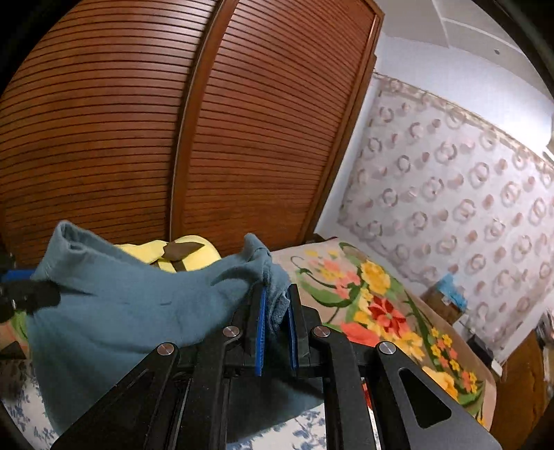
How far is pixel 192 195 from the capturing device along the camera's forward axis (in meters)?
0.69

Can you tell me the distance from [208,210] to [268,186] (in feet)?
0.89

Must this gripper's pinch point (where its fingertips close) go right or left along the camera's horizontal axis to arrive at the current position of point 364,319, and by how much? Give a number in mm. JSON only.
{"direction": "right", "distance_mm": 348}

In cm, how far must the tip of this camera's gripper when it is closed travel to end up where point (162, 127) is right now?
62.5

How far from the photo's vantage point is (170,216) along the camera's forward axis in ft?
2.27

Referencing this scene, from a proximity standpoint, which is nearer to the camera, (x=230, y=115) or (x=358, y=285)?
(x=230, y=115)

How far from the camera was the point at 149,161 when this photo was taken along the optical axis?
547 millimetres

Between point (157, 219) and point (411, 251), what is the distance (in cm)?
179.5

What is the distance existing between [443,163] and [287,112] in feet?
4.55

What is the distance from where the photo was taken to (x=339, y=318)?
0.73 m

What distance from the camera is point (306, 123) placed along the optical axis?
31.43 inches

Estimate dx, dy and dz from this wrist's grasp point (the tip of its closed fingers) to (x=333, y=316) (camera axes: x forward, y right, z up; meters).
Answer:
(0.594, 0.210, -0.248)

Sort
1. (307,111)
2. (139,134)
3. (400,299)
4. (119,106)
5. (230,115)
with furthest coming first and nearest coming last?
(400,299)
(307,111)
(230,115)
(139,134)
(119,106)

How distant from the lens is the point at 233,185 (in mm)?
771

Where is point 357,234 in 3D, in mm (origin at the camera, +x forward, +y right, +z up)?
(1938, 775, 36)

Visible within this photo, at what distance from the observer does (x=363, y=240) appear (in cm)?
189.5

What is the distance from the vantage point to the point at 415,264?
152.6 cm

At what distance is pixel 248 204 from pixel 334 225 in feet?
4.69

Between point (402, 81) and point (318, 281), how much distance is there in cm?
192.7

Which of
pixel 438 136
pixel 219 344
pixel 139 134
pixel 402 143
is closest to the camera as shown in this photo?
pixel 219 344

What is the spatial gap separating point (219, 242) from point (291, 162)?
458 millimetres

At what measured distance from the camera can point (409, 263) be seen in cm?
156.9

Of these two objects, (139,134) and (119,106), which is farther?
(139,134)

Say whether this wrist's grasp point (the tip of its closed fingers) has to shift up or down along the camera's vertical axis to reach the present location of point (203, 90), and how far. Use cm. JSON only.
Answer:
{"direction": "up", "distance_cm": 46.7}

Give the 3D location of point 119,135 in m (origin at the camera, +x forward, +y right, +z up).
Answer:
(0.438, -0.442, 0.291)

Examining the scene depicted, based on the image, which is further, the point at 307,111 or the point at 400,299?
the point at 400,299

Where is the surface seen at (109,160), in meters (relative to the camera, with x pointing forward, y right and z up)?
(0.458, -0.479, 0.225)
